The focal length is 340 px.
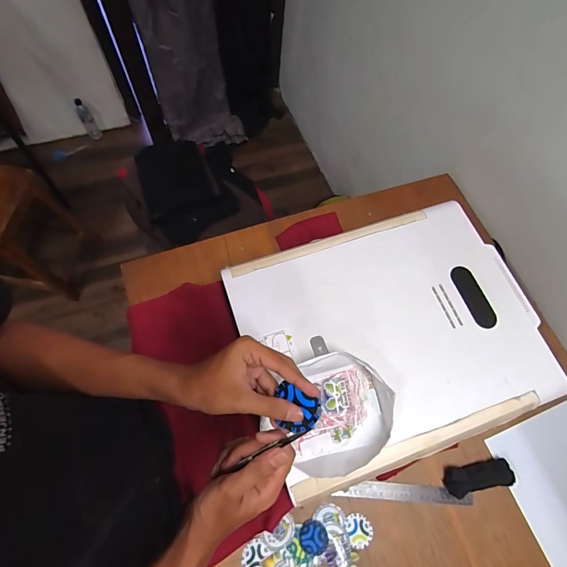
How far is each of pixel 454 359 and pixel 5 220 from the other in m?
1.34

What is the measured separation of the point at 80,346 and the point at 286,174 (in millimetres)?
1715

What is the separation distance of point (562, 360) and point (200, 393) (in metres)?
0.86

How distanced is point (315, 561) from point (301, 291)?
481 mm

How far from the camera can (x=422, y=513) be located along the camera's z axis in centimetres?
63.9

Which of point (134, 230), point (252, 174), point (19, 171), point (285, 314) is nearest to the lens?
point (285, 314)

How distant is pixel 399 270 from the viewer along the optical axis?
63.8 cm

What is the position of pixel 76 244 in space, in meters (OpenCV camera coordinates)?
(-0.962, -0.182, 1.576)

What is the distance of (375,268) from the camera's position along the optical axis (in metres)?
0.64

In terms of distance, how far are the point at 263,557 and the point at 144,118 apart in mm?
2077

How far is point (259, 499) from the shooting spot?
34.1 cm

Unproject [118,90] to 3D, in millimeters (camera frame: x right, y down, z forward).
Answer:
(-852, -998, 1754)

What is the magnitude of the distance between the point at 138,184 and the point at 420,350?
3.199 ft

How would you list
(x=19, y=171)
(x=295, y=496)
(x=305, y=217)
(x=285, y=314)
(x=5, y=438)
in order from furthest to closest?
(x=19, y=171) > (x=305, y=217) > (x=285, y=314) > (x=295, y=496) > (x=5, y=438)

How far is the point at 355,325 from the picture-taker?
0.59 metres

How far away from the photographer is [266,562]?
1.963ft

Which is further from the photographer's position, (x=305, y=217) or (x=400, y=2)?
(x=400, y=2)

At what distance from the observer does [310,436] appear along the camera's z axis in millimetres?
520

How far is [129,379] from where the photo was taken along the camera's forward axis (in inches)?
14.33

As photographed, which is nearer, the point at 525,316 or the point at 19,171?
the point at 525,316

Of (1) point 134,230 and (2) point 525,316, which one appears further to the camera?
(1) point 134,230

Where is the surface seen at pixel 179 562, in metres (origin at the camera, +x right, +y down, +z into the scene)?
(-0.099, 0.267, 0.324)

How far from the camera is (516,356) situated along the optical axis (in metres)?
0.58
